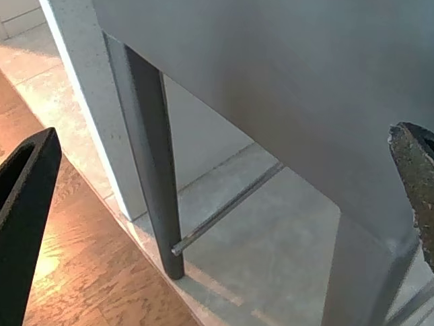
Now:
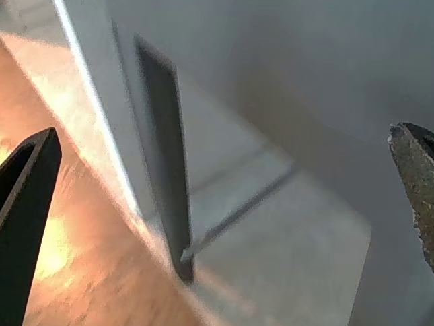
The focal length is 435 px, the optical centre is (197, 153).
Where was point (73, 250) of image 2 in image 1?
[65, 252]
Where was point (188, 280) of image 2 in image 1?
[178, 276]
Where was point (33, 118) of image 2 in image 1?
[19, 126]
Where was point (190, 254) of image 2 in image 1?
[178, 251]
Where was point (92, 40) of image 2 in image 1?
[80, 48]
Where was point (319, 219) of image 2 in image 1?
[302, 214]
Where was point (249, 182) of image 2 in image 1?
[233, 182]
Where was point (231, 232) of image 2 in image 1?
[218, 230]
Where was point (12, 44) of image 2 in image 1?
out of view
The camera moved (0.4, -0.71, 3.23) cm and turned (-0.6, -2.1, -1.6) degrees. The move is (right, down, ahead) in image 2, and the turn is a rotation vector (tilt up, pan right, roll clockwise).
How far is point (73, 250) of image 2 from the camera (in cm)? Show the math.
In image 1: (65, 252)
Lens distortion: small
Without the rotation = (65, 252) rotated by (0.6, 2.1, 1.6) degrees = (80, 243)
Shift in x = 80 − 73 = 7 px, too small to triangulate
Depth by eye ≈ 84.2 cm
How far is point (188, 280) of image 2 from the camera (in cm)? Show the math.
In image 1: (178, 276)
Lens distortion: small
Without the rotation = (178, 276) rotated by (0.6, 2.1, 1.6) degrees = (191, 271)
Shift in y = 271 − 280 = -9 px, too small to triangulate
Depth by eye ≈ 75.2 cm
